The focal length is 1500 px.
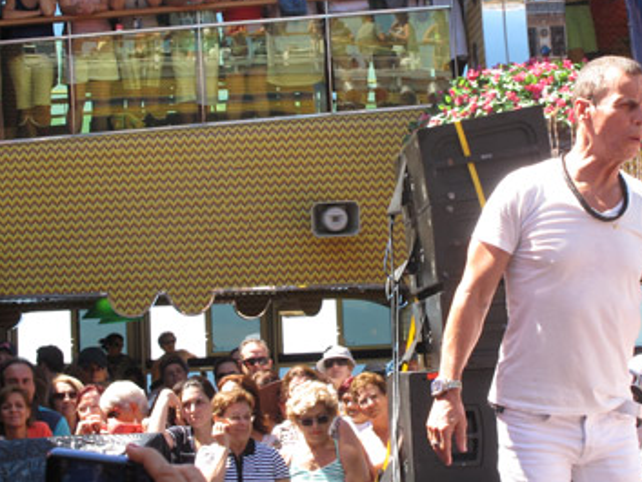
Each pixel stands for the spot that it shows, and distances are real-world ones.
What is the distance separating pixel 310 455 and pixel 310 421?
0.20m

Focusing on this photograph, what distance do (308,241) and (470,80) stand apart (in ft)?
9.56

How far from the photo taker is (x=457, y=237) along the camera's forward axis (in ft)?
24.6

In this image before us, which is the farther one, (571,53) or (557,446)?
(571,53)

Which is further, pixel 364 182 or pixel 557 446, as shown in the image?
pixel 364 182

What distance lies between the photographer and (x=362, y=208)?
12649 mm

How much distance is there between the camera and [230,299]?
55.3ft

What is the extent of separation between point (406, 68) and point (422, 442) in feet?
19.2

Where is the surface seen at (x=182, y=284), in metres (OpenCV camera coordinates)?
(-1.16, 0.37, 12.66)

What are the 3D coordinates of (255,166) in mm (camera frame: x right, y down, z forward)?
(-555, -634, 12709)

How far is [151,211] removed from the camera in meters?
12.7

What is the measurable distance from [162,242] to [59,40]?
6.22 ft

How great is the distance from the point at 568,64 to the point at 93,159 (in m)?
4.44

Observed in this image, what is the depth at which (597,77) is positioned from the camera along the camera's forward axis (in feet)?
13.6

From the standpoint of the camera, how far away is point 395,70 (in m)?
12.4

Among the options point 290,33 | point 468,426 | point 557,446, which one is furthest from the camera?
point 290,33

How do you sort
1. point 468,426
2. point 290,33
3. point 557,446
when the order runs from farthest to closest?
point 290,33 > point 468,426 > point 557,446

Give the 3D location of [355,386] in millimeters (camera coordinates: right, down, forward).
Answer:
(195, 820, 8454)

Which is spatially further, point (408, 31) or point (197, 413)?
point (408, 31)

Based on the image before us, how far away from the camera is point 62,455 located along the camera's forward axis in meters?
1.94

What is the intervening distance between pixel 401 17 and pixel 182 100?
1968 mm

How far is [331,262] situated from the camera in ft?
41.8

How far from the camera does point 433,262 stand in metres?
7.56
